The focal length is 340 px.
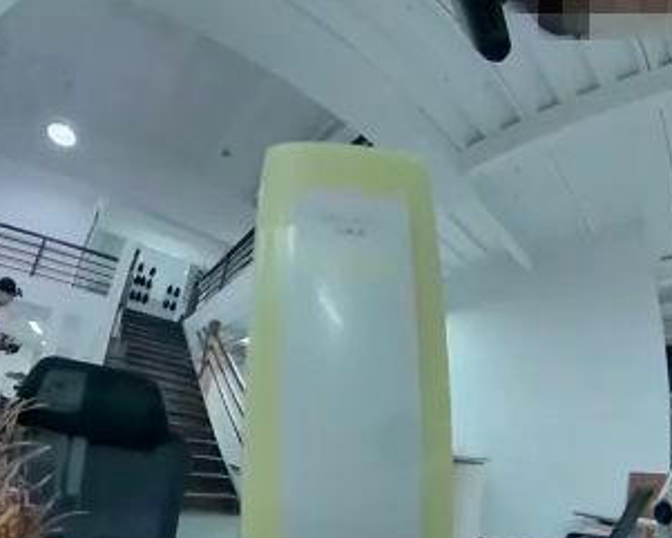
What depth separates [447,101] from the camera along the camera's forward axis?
1.91 m

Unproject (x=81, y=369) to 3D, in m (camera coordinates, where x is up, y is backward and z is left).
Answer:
(-0.191, -0.641, 0.587)

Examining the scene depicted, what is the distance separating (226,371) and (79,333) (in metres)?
3.04

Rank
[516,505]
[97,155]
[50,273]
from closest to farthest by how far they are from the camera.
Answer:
[516,505]
[50,273]
[97,155]

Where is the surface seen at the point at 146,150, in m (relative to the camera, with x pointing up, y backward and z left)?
(2.328, -5.914, 3.360)

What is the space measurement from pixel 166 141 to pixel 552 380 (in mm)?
6535

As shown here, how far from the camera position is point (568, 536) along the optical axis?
1.32 metres

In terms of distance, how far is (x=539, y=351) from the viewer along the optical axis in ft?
8.03

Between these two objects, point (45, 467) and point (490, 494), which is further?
point (490, 494)

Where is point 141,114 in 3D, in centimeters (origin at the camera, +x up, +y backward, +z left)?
(268.1, -521.0, 305.0)

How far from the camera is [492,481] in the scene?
2.19 meters

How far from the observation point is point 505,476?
213.0cm

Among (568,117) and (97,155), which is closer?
(568,117)

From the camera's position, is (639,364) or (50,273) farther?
(50,273)

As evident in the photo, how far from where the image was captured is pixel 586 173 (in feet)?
6.87

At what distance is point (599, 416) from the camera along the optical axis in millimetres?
1885

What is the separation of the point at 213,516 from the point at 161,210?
19.460 feet

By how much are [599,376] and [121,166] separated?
7.49 meters

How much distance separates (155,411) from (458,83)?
6.742 feet

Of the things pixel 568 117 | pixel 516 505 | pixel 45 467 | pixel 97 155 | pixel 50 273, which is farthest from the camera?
pixel 97 155

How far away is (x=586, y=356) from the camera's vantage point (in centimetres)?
216.1

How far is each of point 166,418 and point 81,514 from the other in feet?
0.98

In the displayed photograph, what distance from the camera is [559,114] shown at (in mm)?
1725
